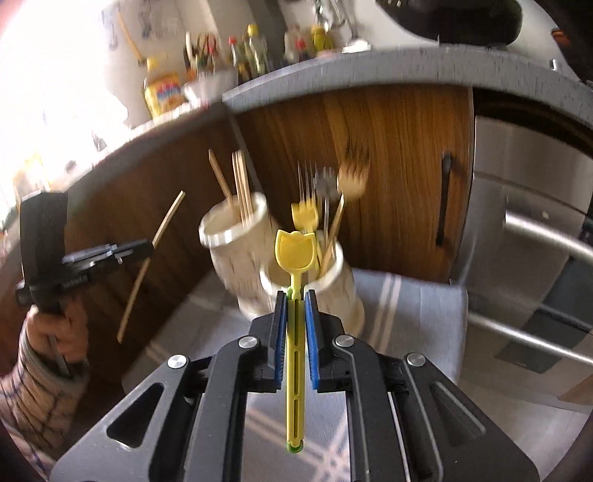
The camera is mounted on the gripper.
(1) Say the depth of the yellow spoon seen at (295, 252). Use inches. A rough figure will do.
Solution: 5
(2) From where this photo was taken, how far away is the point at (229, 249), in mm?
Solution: 217
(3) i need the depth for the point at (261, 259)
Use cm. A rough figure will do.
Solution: 22
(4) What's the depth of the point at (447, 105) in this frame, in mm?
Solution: 185
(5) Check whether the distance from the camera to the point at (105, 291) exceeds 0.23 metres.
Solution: yes
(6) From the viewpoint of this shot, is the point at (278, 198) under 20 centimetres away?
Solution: no
